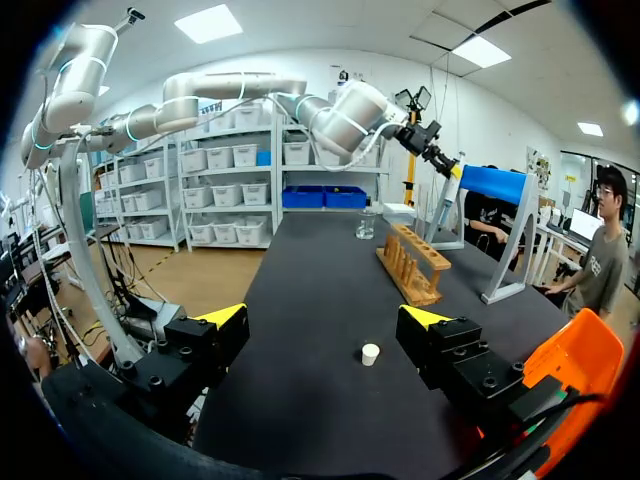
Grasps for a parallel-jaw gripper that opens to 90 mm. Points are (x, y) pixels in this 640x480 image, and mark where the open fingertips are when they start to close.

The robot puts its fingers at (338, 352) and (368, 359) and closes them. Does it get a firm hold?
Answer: No

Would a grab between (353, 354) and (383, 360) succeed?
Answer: Yes

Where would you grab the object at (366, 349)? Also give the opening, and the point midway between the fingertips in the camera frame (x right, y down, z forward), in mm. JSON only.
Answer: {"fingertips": [[352, 356], [383, 361]], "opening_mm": 42, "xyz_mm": [58, 163, 237]}

